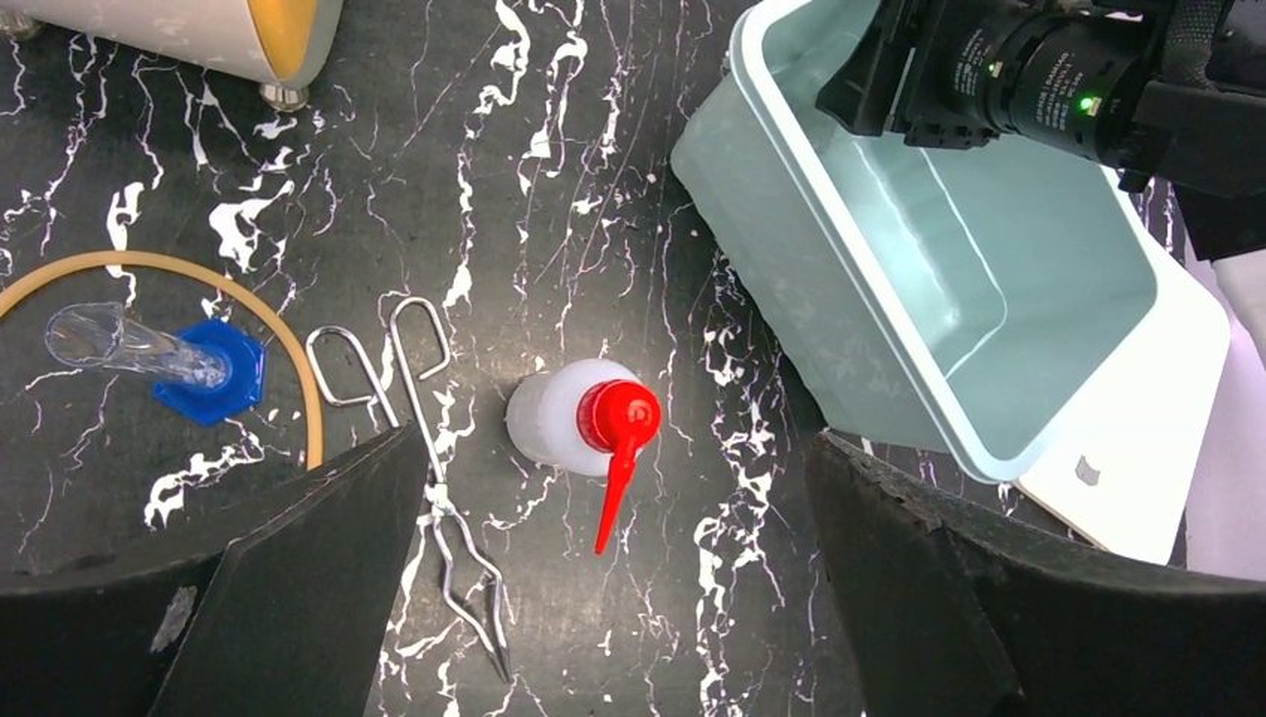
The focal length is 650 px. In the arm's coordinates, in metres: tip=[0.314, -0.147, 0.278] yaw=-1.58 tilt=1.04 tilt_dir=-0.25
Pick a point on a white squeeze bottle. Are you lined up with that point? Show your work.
White squeeze bottle: at (582, 414)
Where the gripper would land if it went straight down: (459, 439)
Gap right in the image: about 0.039 m
Gap up in the image: about 0.011 m
Image right, in the arm's axes = (cos(yaw), sin(yaw)) = (cos(-1.58), sin(-1.58)) = (-0.009, -1.000)
Image up, in the arm's axes = (-sin(yaw), cos(yaw)) = (1.000, -0.009)
Move = gap right * image right + gap up * image up = 0.039 * (-0.009, -1.000) + 0.011 * (1.000, -0.009) = (0.011, -0.039) m
Goal = tip + move = (0.314, -0.147) + (0.011, -0.039) = (0.325, -0.186) m
Distance to move = sqrt(0.011^2 + (-0.039)^2) = 0.041 m
Lined up (within 0.02 m)? 0.041 >= 0.02, so no
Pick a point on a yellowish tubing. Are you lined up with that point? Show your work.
Yellowish tubing: at (63, 268)
Where the gripper would land if it went straight down: (459, 439)
Gap right in the image: about -0.203 m
Gap up in the image: about 0.087 m
Image right, in the arm's axes = (cos(yaw), sin(yaw)) = (cos(-1.58), sin(-1.58)) = (-0.009, -1.000)
Image up, in the arm's axes = (-sin(yaw), cos(yaw)) = (1.000, -0.009)
Move = gap right * image right + gap up * image up = -0.203 * (-0.009, -1.000) + 0.087 * (1.000, -0.009) = (0.089, 0.202) m
Goal = tip + move = (0.314, -0.147) + (0.089, 0.202) = (0.403, 0.055) m
Distance to move = sqrt(0.089^2 + 0.202^2) = 0.221 m
Lined up (within 0.02 m)? 0.221 >= 0.02, so no
